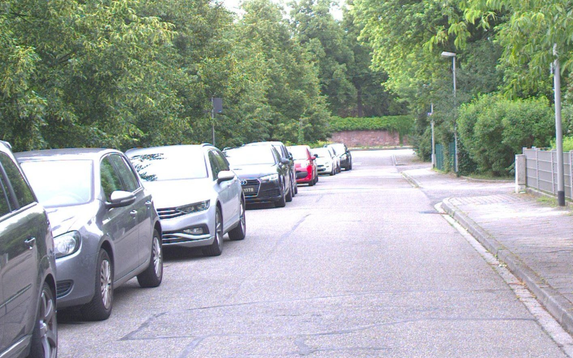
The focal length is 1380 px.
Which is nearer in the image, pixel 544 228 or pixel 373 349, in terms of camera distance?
pixel 373 349

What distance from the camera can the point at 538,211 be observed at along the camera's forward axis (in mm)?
23807

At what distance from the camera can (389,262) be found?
16.4 metres

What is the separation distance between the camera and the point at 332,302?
12.5m

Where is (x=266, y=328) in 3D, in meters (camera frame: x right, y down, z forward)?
(-0.16, 1.16, 10.86)

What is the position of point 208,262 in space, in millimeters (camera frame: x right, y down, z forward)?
(-950, 1015, 16928)

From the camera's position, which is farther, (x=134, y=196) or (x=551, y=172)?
(x=551, y=172)

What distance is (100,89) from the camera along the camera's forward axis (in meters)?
21.2

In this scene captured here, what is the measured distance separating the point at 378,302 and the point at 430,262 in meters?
4.00

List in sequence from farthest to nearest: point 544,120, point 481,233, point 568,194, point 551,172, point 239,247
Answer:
point 544,120 > point 551,172 > point 568,194 > point 481,233 > point 239,247

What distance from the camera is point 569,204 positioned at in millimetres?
25539

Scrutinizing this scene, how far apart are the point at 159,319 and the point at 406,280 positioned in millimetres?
3416

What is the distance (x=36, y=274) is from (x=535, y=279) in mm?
6633

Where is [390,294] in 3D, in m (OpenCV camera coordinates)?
(0.98, 1.08, 13.08)

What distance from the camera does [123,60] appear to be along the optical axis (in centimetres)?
2082

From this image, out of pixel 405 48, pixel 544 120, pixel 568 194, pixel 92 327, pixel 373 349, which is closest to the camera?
pixel 373 349

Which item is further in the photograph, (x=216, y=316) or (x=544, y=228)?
(x=544, y=228)

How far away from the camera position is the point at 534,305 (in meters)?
12.3

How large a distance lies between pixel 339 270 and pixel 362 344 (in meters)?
5.16

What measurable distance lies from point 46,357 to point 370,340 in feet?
8.70

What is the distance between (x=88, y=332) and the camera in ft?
36.7

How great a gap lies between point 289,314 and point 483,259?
5437 millimetres

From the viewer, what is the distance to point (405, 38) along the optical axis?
178 feet
